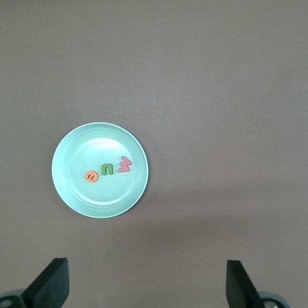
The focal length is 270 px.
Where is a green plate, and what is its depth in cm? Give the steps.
Position in the image: (93, 198)
Endpoints: (51, 170), (148, 170)
Span in pixels = 148 - 51 = 97 px
True span ~ 20.0 cm
Distance from the camera = focal length * true span / span in pixels = 270 * 20.0 / 97 = 55.7 cm
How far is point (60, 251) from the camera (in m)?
0.590
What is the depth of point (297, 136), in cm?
57.2
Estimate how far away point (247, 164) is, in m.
0.577
